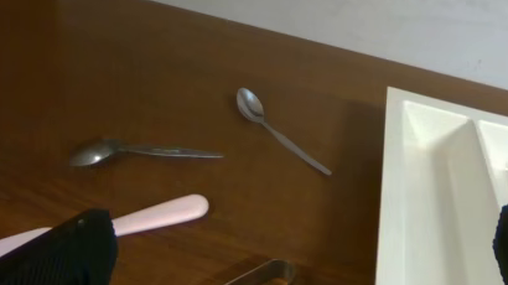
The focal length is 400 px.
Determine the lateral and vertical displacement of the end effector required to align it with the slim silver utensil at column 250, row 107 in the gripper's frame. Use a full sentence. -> The alignment correction needed for the slim silver utensil at column 250, row 107 in the end effector's frame is 63 mm left and 142 mm down.
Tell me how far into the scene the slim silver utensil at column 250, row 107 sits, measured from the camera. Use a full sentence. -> In camera coordinates, the slim silver utensil at column 250, row 107 has a depth of 438 mm.
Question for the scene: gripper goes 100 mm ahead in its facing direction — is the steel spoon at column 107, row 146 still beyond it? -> yes
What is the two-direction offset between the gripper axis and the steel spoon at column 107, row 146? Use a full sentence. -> To center the steel spoon at column 107, row 146 on the tool axis, the gripper moves 173 mm left and 126 mm down.
